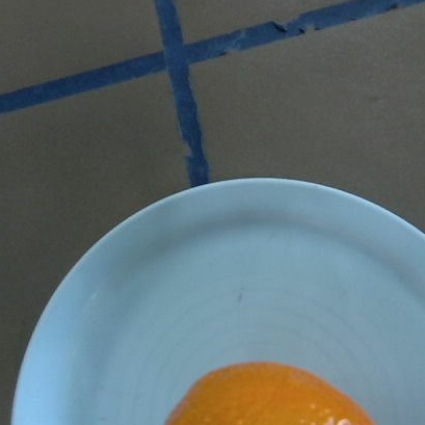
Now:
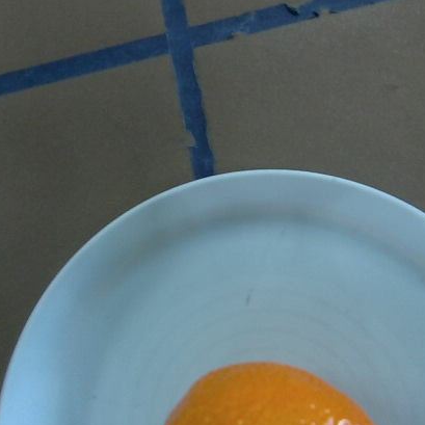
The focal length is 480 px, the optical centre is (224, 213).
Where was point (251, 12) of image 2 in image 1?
[242, 30]
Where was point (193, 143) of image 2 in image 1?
[189, 153]
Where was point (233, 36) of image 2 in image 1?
[225, 53]
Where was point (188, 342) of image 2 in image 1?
[186, 337]
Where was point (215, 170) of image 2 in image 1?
[209, 179]
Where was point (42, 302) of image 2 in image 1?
[52, 302]
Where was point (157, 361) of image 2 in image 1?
[157, 354]
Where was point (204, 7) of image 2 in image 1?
[198, 26]
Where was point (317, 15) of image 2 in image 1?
[303, 31]
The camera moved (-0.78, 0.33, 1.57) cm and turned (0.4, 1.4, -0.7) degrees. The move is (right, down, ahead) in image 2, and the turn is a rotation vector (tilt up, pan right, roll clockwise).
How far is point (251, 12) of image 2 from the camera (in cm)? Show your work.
Match in image 1: (242, 30)
Lens distortion: small
With the camera's turn undone = (242, 30) rotated by (-0.4, -1.4, 0.7) degrees = (232, 34)
Parallax in y = 34 - 12 = 22 px
Pixels from centre = 34 - 213 = -179 px
Depth = (focal length * move down - pixels from centre * move ahead) / parallax = (480 * 0.33 - (-179) * 1.57) / 22 = (158.4 - (-281.03)) / 22 = 439.43 / 22 = 20.0 cm
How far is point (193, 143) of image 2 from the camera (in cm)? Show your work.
Match in image 1: (189, 153)
Lens distortion: small
With the camera's turn undone = (189, 153) rotated by (-0.4, -1.4, 0.7) degrees = (178, 156)
Parallax in x = 178 - 193 = -15 px
Pixels from centre = 178 - 224 = -46 px
Depth = (focal length * move right - pixels from centre * move ahead) / parallax = (480 * (-0.78) - (-46) * 1.57) / (-15) = (-374.4 - (-72.22)) / (-15) = -302.18 / (-15) = 20.1 cm
